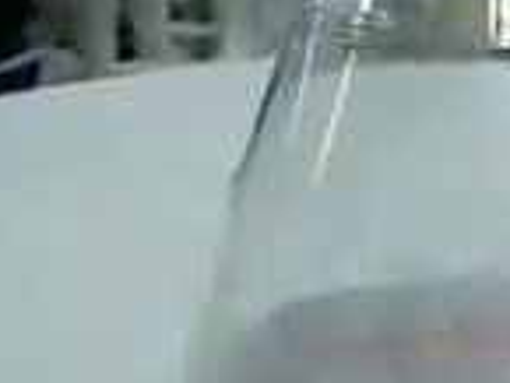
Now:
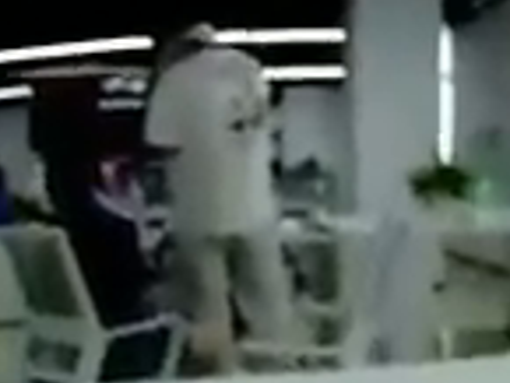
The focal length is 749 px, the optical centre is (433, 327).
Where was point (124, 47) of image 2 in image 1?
out of view
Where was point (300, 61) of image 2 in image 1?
out of view
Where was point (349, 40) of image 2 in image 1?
out of view
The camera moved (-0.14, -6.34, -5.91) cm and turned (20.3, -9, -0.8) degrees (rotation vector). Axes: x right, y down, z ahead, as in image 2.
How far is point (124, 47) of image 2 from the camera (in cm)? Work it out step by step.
Same point in image 1: out of view, so can't triangulate
Depth ≈ 503.7 cm
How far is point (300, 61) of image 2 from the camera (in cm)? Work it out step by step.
Same point in image 1: out of view, so can't triangulate
Depth ≈ 556.8 cm
